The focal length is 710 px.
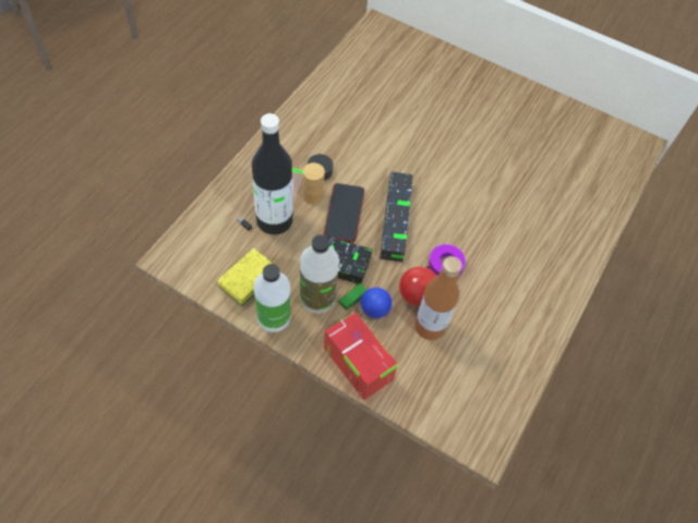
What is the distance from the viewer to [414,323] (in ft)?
4.51

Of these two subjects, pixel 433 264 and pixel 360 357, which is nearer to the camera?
pixel 360 357

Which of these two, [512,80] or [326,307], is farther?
[512,80]

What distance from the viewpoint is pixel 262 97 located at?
288.6 centimetres

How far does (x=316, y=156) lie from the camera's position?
1.54 metres

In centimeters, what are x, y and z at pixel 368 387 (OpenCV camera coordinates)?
(3.3, 21.8, 123.8)

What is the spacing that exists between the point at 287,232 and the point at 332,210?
0.11 meters

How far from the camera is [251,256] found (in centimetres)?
140.2

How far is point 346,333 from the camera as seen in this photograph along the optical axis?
1272 mm

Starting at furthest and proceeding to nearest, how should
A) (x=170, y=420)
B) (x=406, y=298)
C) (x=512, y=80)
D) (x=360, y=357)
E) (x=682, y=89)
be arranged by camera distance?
1. (x=170, y=420)
2. (x=512, y=80)
3. (x=682, y=89)
4. (x=406, y=298)
5. (x=360, y=357)

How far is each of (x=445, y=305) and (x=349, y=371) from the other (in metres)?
0.21

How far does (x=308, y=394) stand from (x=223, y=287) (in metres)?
0.95

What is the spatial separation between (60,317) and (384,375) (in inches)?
58.28

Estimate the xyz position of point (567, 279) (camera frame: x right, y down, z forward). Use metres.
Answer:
(0.440, 0.036, 1.450)

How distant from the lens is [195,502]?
2.05 m

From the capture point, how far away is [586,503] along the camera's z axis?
2.12 metres

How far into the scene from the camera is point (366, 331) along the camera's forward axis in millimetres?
1277

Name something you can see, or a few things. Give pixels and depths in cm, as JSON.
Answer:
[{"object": "bottle", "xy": [319, 276], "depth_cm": 125.4}, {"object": "box", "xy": [351, 259], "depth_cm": 140.7}, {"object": "ball", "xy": [376, 303], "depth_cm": 133.1}]
